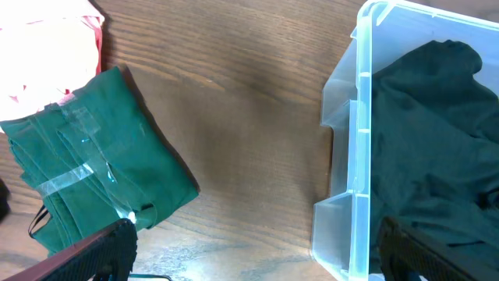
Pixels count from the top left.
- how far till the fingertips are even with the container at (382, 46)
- 21.0 cm
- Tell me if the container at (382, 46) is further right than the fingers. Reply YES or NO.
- YES
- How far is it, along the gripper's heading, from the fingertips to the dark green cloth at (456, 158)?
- 12.6 cm
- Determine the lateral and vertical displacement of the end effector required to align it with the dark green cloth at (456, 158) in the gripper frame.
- 18.6 cm right / 4.2 cm down
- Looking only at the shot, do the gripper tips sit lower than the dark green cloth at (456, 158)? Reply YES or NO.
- YES
